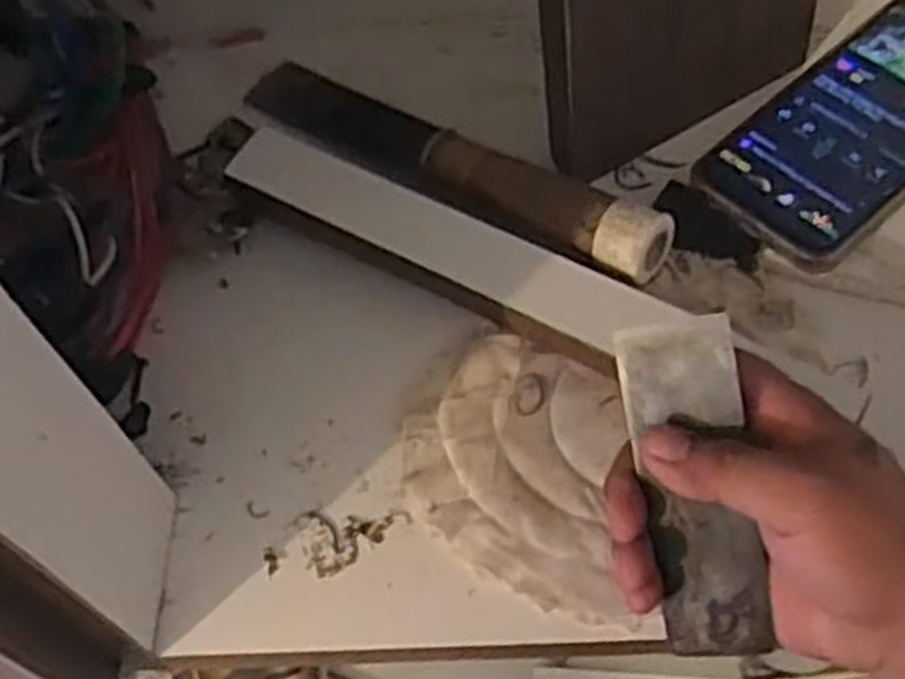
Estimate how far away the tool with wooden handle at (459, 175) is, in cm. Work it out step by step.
Edges: (250, 87), (668, 256)
Real span ≈ 22.2 cm
Apparent span = √((668 - 250)² + (256 - 87)²) = 451 px
Focal length ≈ 1030 px
Distance from the camera = focal length · real span / apparent span = 1030 · 22.2 / 451 = 50.7 cm
